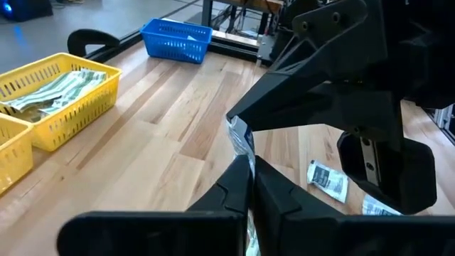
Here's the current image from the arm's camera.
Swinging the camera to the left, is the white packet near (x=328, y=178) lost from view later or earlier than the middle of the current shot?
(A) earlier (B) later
A
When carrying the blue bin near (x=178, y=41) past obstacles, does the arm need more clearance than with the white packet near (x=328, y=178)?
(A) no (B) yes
B
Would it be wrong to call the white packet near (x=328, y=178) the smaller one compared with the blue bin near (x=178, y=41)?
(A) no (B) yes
A
